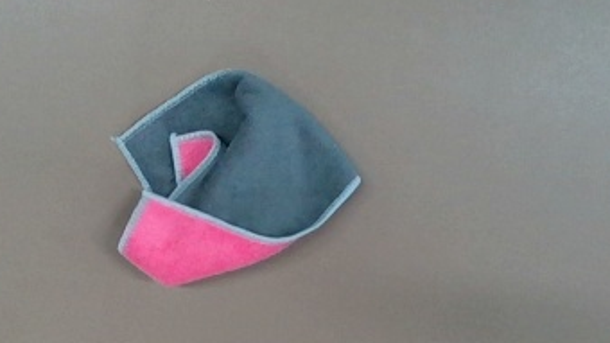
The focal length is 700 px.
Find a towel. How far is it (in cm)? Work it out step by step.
Position in the image: (241, 173)
Opposite edges: (118, 247), (312, 118)
Size in pixels = sqrt((312 - 118)**2 + (247 - 118)**2) = 233 px
True size ~ 18.3 cm
Depth = focal length * true size / size in pixels = 700 * 18.3 / 233 = 55.0 cm
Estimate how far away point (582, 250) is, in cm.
57.1
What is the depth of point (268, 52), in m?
0.541
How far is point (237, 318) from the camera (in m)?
0.598
